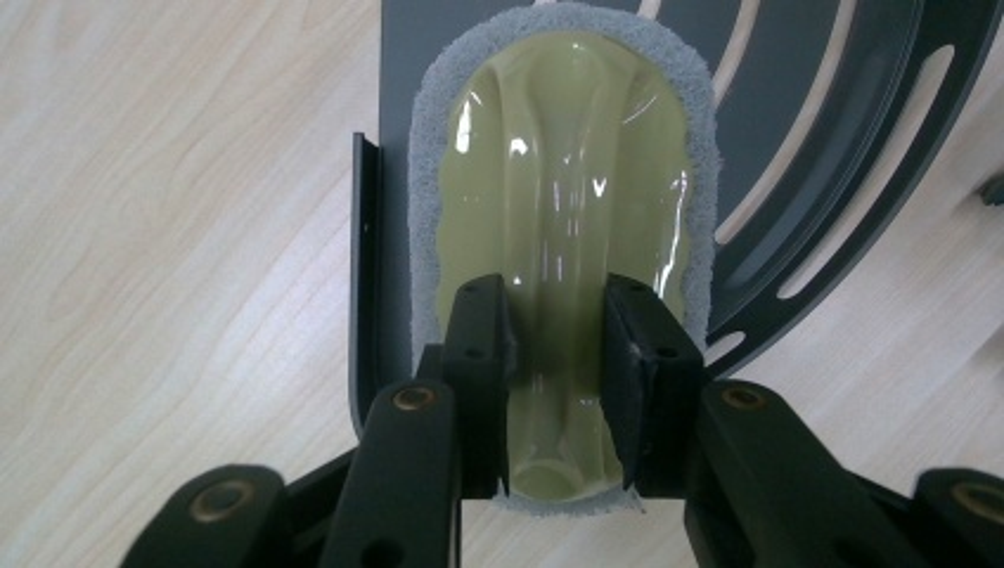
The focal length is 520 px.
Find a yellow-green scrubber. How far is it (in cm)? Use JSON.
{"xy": [562, 169], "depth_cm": 9.5}
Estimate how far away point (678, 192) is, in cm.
11.5
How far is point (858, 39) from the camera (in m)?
0.210
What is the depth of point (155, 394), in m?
0.224
